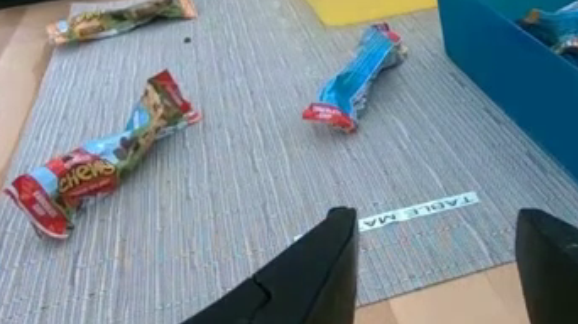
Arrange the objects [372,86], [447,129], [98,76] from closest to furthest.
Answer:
[447,129] < [372,86] < [98,76]

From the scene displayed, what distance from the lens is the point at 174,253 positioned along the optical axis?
0.292m

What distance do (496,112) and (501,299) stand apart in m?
0.154

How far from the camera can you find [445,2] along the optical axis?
38.2 cm

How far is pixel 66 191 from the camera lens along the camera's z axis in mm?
319

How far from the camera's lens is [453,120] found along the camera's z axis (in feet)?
1.132

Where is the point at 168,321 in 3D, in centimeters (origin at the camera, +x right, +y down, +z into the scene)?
(-5.1, 7.0, 25.8)

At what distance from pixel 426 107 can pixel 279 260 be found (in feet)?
0.992

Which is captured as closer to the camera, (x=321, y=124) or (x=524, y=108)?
(x=524, y=108)

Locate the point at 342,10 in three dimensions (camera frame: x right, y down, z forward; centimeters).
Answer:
(4.8, -13.5, 48.5)

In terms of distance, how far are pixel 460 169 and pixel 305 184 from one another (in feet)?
0.293

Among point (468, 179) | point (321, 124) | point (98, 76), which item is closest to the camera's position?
point (468, 179)

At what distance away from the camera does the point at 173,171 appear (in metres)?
0.352

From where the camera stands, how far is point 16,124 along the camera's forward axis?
437 mm

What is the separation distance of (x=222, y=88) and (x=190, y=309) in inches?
8.31

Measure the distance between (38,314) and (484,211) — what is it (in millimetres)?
218

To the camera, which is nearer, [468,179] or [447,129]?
[468,179]

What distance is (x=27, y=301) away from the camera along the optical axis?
0.934 ft

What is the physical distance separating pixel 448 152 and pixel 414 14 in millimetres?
222

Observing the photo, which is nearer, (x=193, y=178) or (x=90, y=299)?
(x=90, y=299)

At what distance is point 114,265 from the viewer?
0.294m

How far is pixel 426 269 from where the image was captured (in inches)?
9.89

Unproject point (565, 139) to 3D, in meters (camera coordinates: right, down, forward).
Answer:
(0.150, -0.012, 0.279)
